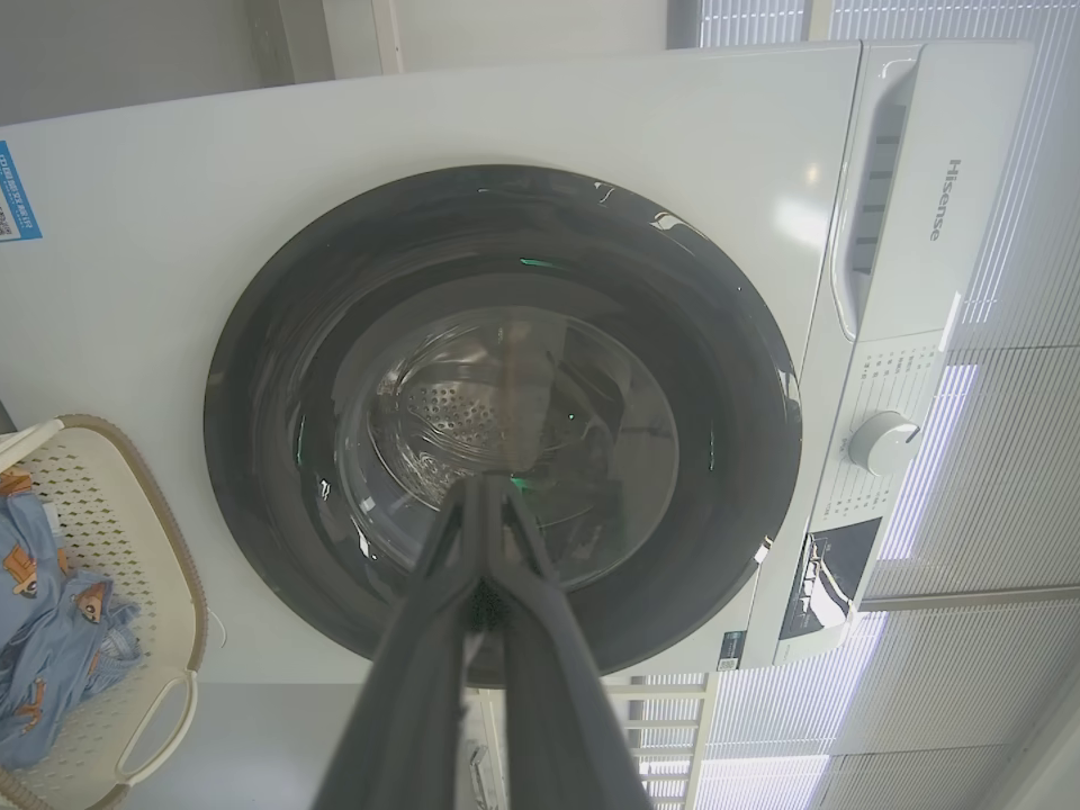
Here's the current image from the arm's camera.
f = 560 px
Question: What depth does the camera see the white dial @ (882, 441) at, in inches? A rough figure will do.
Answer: 17 in

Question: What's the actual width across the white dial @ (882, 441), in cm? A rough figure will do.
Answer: 5 cm

